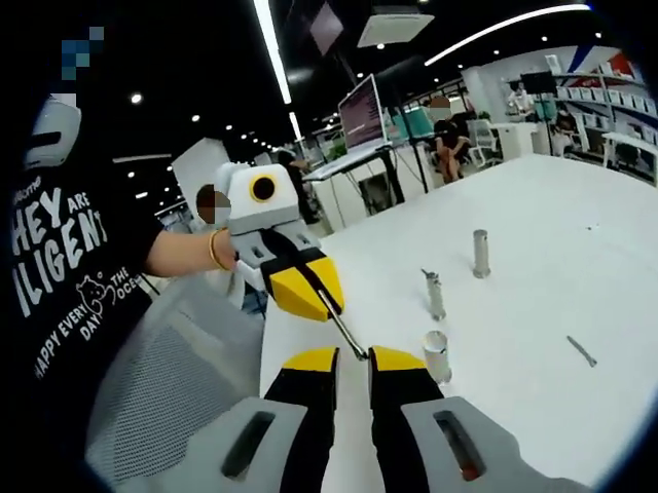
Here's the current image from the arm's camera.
the spot at pixel [485, 234] distance from viewpoint (cm) ... 22.6
viewer distance to the spot at pixel [381, 227] (cm) ... 52.0
direct distance the spot at pixel [358, 109]–the spot at pixel [492, 359] (cm) ... 81.0
range the spot at pixel [476, 305] to the spot at pixel [166, 254] (cm) ... 46.5
